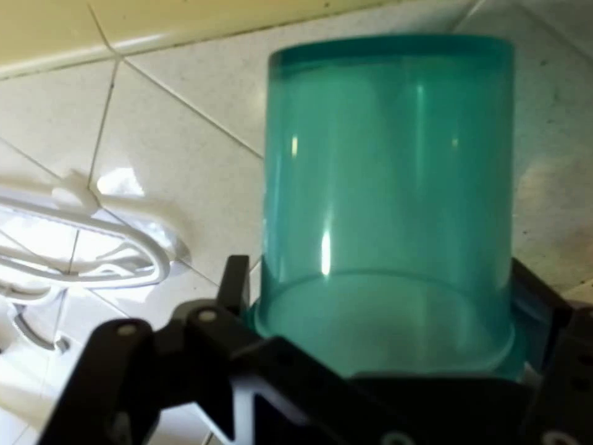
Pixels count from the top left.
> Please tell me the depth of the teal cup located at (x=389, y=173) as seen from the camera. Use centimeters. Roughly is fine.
12 cm
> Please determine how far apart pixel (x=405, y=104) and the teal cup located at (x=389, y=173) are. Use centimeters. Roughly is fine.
2 cm
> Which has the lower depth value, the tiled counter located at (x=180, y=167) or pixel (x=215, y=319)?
Pixel (x=215, y=319)
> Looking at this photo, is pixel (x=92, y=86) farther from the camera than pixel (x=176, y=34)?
Yes
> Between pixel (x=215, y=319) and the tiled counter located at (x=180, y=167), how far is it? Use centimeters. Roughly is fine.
14 cm
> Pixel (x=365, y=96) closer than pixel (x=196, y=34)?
Yes
